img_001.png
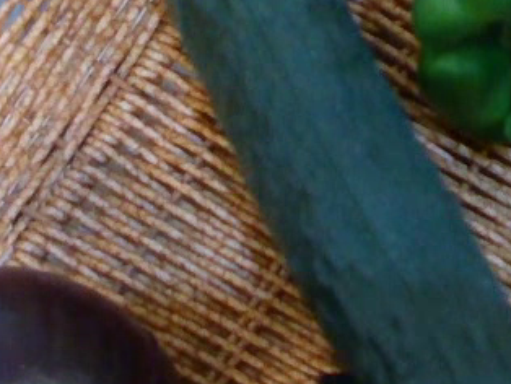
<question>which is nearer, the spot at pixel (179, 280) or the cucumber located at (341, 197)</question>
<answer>the cucumber located at (341, 197)</answer>
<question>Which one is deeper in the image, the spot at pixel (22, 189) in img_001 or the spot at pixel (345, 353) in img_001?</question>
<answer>the spot at pixel (22, 189) in img_001</answer>
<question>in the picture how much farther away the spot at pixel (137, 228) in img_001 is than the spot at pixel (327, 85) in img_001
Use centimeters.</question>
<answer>4.9 cm</answer>
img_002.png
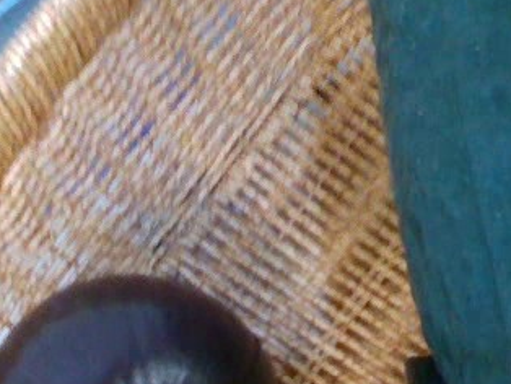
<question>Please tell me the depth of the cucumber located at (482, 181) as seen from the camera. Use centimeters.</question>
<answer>16.1 cm</answer>
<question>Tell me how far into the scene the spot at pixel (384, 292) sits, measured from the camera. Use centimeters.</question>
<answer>30.5 cm</answer>
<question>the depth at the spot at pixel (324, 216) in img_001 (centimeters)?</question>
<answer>19.6 cm</answer>
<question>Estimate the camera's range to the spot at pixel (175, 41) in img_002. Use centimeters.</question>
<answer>31.1 cm</answer>
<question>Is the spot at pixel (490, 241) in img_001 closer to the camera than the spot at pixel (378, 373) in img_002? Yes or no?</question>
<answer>yes</answer>
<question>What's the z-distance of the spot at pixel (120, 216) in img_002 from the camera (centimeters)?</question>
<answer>31.5 cm</answer>
